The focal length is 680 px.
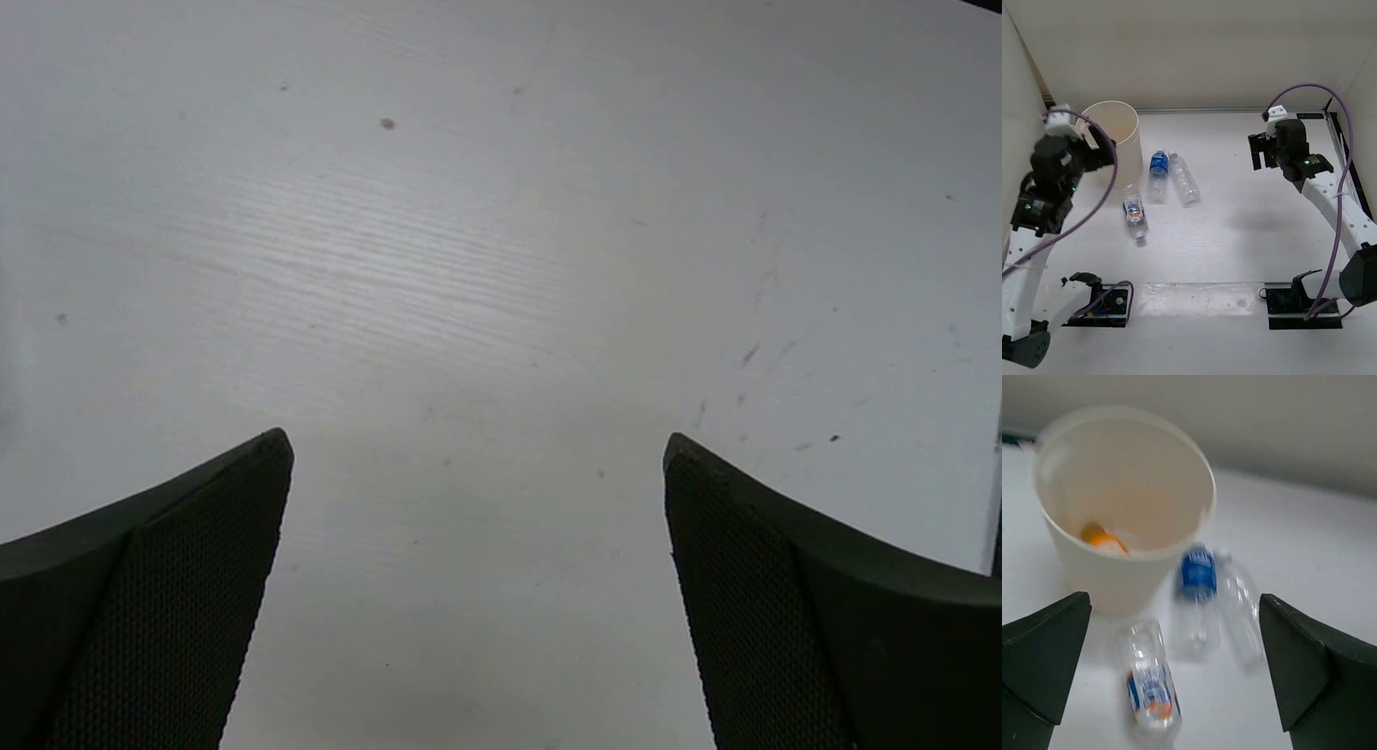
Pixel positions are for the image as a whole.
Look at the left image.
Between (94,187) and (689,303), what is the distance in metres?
0.31

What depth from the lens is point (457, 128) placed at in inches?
14.14

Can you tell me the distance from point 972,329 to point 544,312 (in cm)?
26.4

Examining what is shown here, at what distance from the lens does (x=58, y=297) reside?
0.32 meters

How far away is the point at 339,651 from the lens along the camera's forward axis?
0.33 meters

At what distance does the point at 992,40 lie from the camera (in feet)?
1.36

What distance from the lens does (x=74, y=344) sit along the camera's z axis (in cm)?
32.3

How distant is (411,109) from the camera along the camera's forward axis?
1.169ft

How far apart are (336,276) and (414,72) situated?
118 millimetres

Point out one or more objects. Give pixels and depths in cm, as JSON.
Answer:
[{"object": "table", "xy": [469, 296], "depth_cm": 35.4}]

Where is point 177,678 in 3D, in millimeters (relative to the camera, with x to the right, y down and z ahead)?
(-48, 45, 100)

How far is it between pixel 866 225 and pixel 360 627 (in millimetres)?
362

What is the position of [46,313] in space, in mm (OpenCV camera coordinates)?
(-219, -30, 322)

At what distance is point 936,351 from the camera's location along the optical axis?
395mm

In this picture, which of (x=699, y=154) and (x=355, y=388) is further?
(x=699, y=154)

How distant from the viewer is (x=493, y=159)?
1.184 ft

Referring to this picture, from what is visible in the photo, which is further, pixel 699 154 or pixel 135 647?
pixel 699 154
